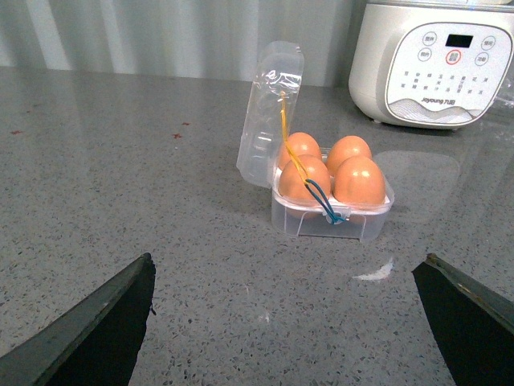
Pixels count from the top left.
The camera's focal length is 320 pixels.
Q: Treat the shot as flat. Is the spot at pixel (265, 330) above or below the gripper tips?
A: In the shot, the spot at pixel (265, 330) is below the gripper tips.
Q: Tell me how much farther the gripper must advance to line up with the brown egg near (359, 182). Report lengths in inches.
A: Something like 5.7 inches.
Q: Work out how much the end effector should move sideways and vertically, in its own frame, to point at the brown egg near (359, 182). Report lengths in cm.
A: Go 7.1 centimeters right and 4.5 centimeters down.
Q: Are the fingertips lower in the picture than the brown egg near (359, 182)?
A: Yes.
